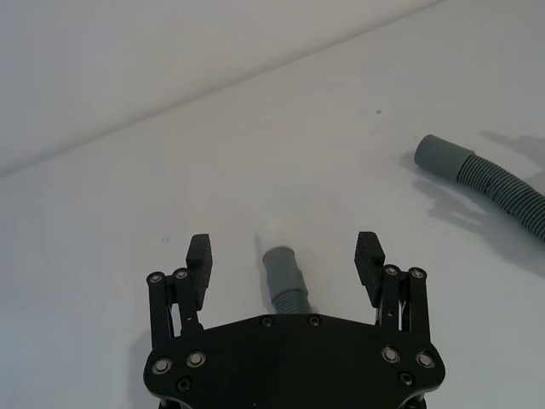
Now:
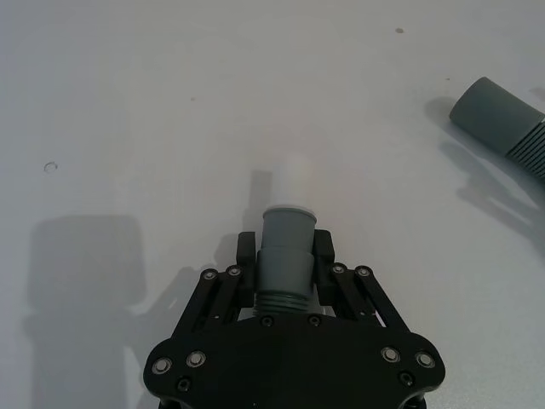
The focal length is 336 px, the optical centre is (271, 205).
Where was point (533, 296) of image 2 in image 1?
[487, 273]
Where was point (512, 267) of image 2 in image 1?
[469, 256]
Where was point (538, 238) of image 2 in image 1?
[489, 234]
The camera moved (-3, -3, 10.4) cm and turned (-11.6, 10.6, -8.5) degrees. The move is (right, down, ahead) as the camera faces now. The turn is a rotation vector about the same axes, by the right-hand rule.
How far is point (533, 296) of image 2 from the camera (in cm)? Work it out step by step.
In image 1: (487, 273)
Lens distortion: small
Corrected for the turn = (487, 273) rotated by (11.6, -10.6, 8.5) degrees = (398, 224)
Parallax in x = 398 − 533 = -135 px
Pixels from centre = 398 − 271 = 127 px
Depth = (focal length × move right − pixels from centre × move ahead) ÷ parallax = (336 × (-3) − 127 × 10.4) ÷ (-135) = (-1008 − 1320.8) ÷ (-135) = -2328.8 ÷ (-135) = 17.3 cm
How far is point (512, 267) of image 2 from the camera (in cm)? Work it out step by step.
In image 1: (469, 256)
Lens distortion: small
Corrected for the turn = (469, 256) rotated by (11.6, -10.6, 8.5) degrees = (387, 208)
Parallax in x = 387 − 512 = -125 px
Pixels from centre = 387 − 271 = 116 px
Depth = (focal length × move right − pixels from centre × move ahead) ÷ parallax = (336 × (-3) − 116 × 10.4) ÷ (-125) = (-1008 − 1206.4) ÷ (-125) = -2214.4 ÷ (-125) = 17.7 cm
